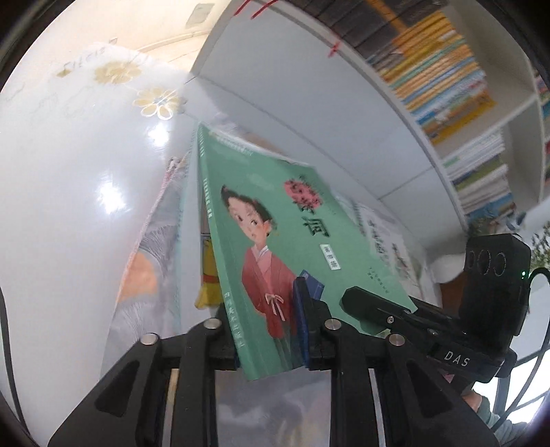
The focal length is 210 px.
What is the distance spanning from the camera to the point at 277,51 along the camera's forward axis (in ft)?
0.794

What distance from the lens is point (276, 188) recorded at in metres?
0.200

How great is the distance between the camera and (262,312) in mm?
102

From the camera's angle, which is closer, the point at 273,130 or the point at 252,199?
the point at 252,199

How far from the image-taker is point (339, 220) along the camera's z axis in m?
0.217

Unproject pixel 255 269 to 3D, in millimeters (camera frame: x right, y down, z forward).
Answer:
(-10, 24, 122)

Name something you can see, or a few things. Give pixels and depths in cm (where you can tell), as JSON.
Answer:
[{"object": "green book", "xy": [275, 241], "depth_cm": 15.1}, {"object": "glossy flowered tabletop", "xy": [69, 172]}]

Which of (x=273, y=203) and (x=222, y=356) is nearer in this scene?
(x=222, y=356)

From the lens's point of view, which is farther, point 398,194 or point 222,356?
point 398,194

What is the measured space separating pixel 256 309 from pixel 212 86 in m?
0.353

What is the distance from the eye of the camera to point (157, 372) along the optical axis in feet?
0.181

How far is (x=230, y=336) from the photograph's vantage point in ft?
0.260

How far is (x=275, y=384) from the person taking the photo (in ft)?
0.475

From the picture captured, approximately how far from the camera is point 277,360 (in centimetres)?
8.6

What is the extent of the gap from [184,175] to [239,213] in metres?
0.083

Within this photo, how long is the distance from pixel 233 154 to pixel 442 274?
0.712 m

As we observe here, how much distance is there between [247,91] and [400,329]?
0.385 meters

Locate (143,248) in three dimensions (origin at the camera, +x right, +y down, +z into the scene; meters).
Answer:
(-0.097, 0.015, 0.139)
